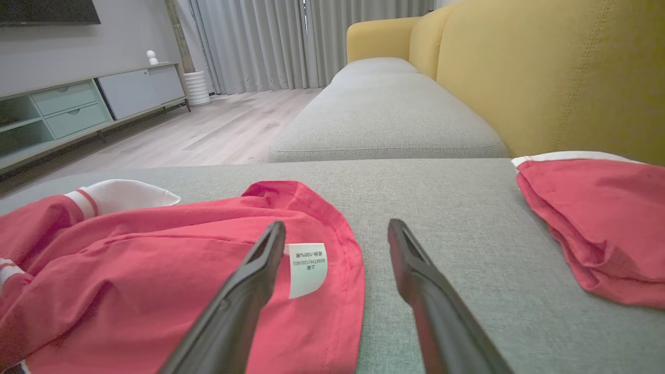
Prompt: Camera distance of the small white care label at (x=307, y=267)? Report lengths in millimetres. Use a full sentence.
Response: The small white care label at (x=307, y=267) sits 158 millimetres from the camera.

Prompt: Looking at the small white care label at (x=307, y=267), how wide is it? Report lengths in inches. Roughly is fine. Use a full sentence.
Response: Edge to edge, the small white care label at (x=307, y=267) spans 1 inch.

